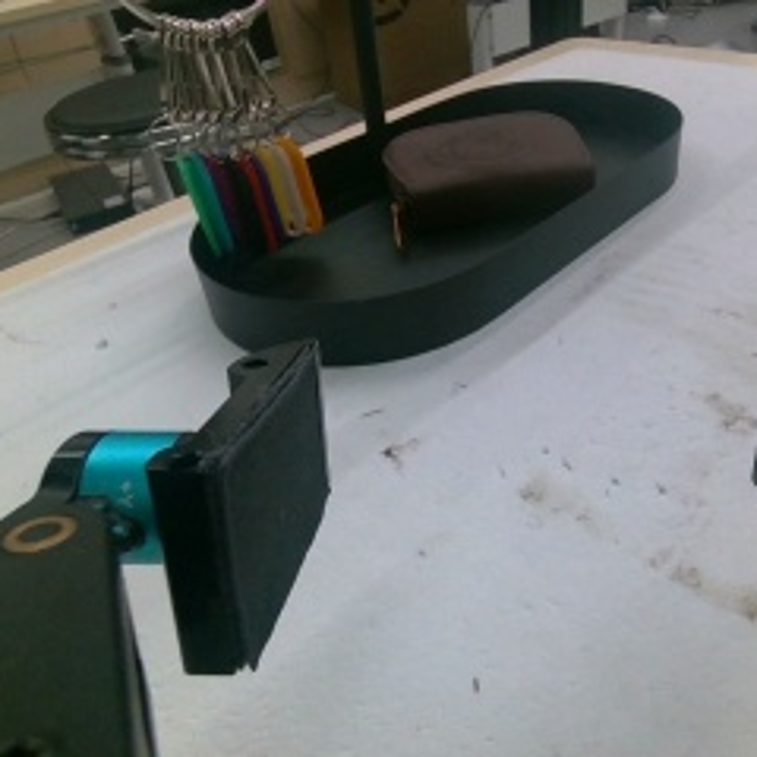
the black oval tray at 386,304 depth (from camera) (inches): 10.0
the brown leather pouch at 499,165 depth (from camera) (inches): 13.8
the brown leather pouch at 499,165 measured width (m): 0.105
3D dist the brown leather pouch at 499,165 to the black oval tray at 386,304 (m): 0.135
